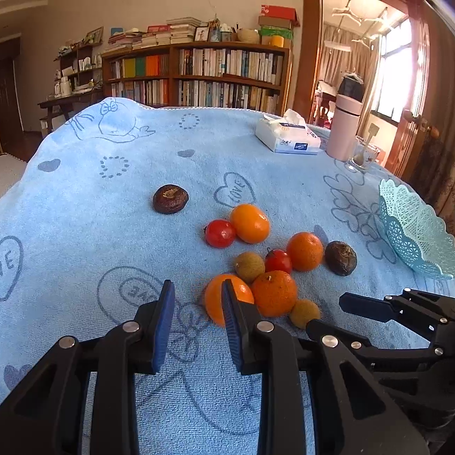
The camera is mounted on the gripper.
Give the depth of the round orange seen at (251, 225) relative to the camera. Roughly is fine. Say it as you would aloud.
Eight inches.
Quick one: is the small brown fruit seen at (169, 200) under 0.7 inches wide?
No.
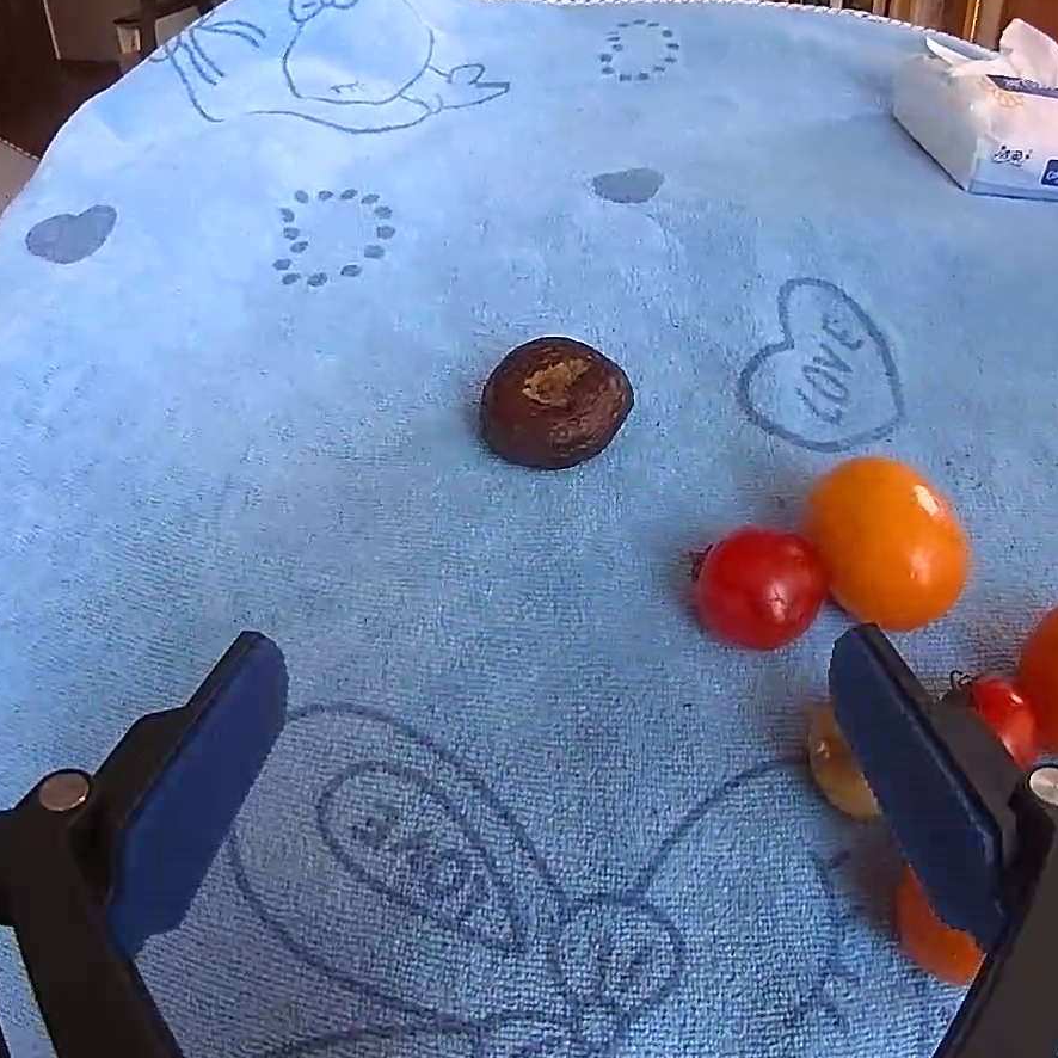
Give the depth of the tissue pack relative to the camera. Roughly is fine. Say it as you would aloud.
Twelve inches.
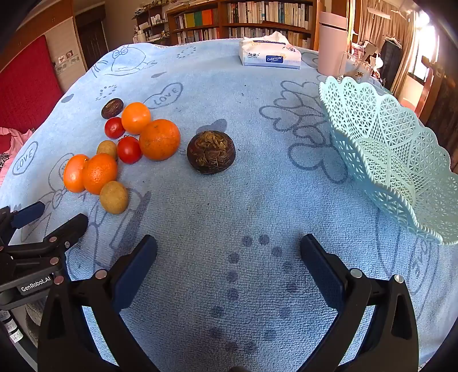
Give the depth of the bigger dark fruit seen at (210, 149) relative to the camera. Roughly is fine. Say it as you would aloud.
Five inches.
